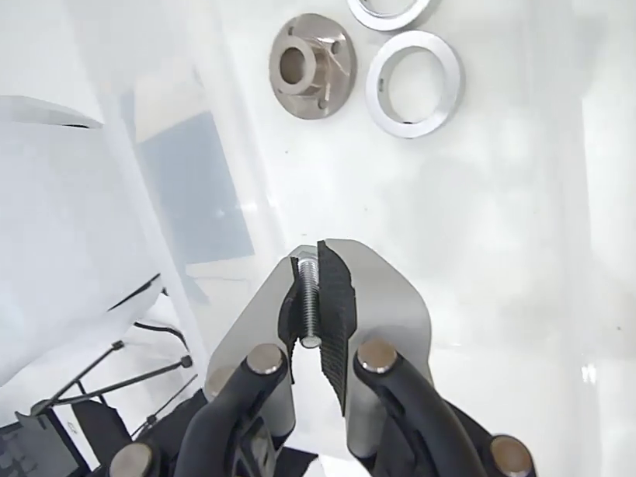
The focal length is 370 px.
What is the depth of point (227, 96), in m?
0.254
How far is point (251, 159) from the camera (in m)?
0.264
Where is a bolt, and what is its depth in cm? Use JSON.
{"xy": [307, 307], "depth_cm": 12.4}
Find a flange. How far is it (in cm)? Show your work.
Location: (312, 64)
Edges: (268, 60), (355, 73)
Span in pixels = sqrt((355 - 268)^2 + (73 - 60)^2) = 88 px
Actual span: about 4.9 cm
Depth = focal length * actual span / span in pixels = 370 * 4.9 / 88 = 20.6 cm
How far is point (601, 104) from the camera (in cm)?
15.9
